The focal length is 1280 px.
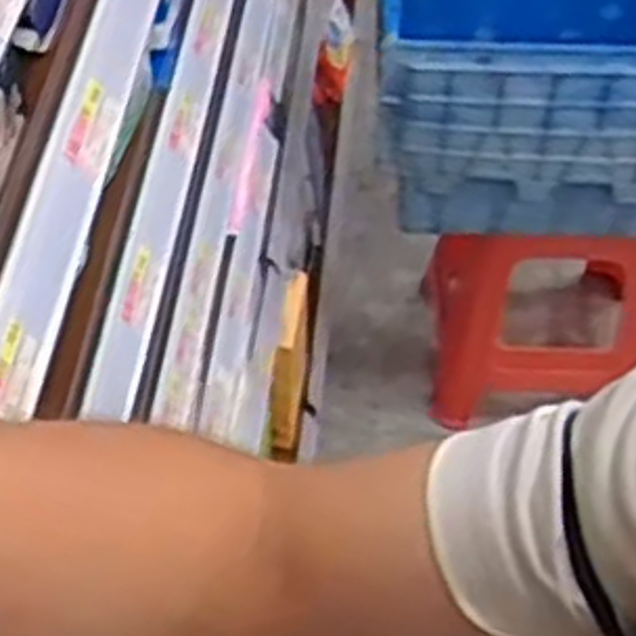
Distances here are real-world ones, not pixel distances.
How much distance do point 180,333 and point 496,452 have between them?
63.8 cm

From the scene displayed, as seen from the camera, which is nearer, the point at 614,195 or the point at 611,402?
the point at 611,402

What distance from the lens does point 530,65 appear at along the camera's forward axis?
1.513 meters

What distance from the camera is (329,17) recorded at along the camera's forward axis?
2.282 m

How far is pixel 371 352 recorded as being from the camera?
221.2 cm

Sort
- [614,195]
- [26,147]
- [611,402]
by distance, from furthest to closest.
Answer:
1. [614,195]
2. [26,147]
3. [611,402]

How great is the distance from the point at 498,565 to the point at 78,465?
12.8 cm

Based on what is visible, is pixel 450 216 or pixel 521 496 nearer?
pixel 521 496

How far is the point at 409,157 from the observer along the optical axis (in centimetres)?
163.3

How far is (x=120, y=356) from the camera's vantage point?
2.611 ft

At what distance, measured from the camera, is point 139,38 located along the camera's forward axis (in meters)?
0.756

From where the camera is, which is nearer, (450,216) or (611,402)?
(611,402)

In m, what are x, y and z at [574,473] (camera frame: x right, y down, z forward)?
(0.075, 0.046, 0.379)

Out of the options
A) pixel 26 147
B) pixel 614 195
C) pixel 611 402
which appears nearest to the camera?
pixel 611 402

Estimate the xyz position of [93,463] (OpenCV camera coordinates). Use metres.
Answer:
(-0.069, 0.044, 0.388)

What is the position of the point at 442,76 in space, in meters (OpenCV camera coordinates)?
(0.146, -0.285, 1.529)

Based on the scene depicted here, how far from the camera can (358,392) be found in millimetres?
2126

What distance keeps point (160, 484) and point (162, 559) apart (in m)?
0.025

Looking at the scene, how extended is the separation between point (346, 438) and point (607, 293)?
567 mm

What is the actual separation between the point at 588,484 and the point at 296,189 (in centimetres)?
162.4

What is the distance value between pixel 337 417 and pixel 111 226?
1.279m

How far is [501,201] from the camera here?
1.734m

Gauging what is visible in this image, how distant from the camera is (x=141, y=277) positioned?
84.4 cm
